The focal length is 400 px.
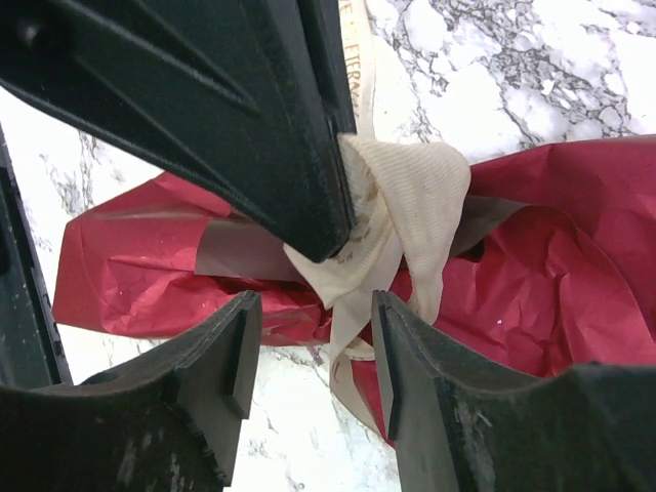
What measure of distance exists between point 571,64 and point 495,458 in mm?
236

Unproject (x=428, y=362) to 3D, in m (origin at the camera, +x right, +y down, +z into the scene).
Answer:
(0.019, 0.022, 0.080)

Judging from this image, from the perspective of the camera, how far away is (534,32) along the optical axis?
0.223 meters

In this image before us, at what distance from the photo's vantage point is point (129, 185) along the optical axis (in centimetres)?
32.4

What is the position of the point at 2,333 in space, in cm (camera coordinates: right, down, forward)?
(-30.0, 7.7, 36.2)

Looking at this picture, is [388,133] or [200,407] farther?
[388,133]

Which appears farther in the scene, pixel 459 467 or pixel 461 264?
pixel 461 264

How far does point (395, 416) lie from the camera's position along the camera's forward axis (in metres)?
0.101

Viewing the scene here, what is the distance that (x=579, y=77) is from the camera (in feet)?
0.696

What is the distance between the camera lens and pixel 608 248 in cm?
15.2

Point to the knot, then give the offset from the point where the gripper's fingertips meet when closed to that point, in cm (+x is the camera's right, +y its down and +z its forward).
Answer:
(398, 195), offset (2.0, -3.1, -6.4)

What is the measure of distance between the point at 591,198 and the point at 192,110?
0.150 m

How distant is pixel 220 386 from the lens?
0.096 m

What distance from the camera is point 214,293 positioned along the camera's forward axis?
205 millimetres

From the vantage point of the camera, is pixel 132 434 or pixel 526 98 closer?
pixel 132 434

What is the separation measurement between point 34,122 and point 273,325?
34.7 cm

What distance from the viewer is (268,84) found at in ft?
0.228

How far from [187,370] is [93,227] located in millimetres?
185
